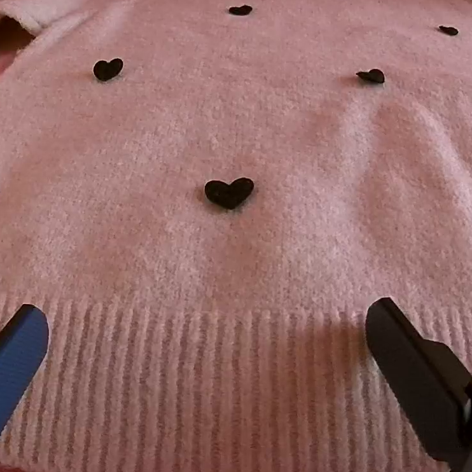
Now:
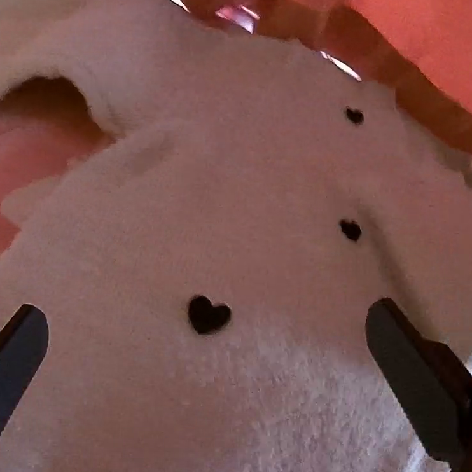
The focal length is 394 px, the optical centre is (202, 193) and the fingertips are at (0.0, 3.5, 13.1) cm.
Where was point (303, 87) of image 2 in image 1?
out of view
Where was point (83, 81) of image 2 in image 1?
[13, 11]
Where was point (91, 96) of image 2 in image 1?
[20, 16]
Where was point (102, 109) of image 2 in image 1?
[32, 21]
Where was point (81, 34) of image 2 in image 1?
out of view
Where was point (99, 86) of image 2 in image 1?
[26, 10]
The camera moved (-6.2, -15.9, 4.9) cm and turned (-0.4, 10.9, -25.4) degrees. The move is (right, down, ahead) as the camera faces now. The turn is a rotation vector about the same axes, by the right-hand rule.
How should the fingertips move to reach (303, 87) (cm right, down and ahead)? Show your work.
In image 1: out of view, so can't triangulate
Depth by eye ≈ 34.1 cm
Right of the camera ≈ 9.2 cm
Down from the camera ≈ -9.6 cm
From the fingertips = (right, down, depth) - fingertips = (9.2, -9.6, 34.1) - (0.0, 3.5, 13.1) = (9.2, -13.1, 21.0) cm
Would closing now pinch that exact spot? no
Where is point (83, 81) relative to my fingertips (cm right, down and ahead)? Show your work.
In image 1: (13, 11)
Lens distortion: too large to triangulate
Depth by eye ≈ 20.9 cm
Right of the camera ≈ -6.8 cm
Down from the camera ≈ -6.3 cm
From the fingertips = (right, down, depth) - fingertips = (-6.8, -6.3, 20.9) - (0.0, 3.5, 13.1) = (-6.8, -9.8, 7.8) cm
Would closing now pinch that exact spot? no
